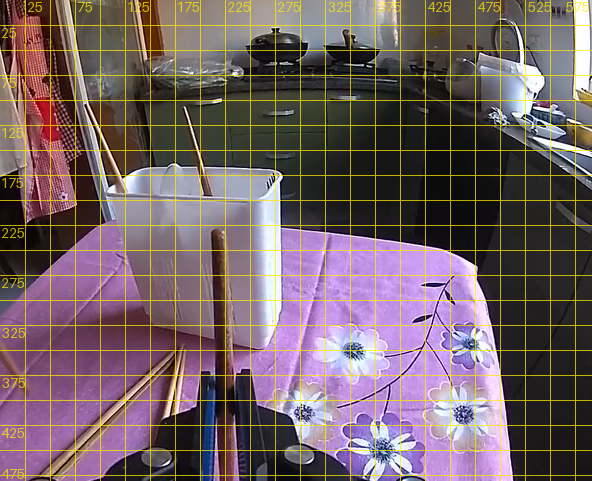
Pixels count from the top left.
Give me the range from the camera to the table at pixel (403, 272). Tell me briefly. The estimated depth of the table at pixel (403, 272) from the camera is 45.6 cm.
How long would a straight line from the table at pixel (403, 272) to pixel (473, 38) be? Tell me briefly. The 3D distance between the table at pixel (403, 272) and pixel (473, 38) comes to 184.7 cm.
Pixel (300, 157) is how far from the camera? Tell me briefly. The distance between the lens and pixel (300, 157) is 184.1 cm.
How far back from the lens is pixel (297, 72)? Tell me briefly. Pixel (297, 72) is at a depth of 180.0 cm.
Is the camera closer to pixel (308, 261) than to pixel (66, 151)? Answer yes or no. Yes
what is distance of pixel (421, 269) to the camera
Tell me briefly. In this image, the depth of pixel (421, 269) is roughly 46.4 cm.
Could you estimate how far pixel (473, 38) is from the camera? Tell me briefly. Along the camera's viewing axis, pixel (473, 38) is 162.0 cm out.
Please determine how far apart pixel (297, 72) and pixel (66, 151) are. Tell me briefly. The estimated distance from pixel (66, 151) to pixel (297, 72) is 119.9 cm.
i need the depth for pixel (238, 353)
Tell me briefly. The range from the camera to pixel (238, 353) is 33.7 cm.
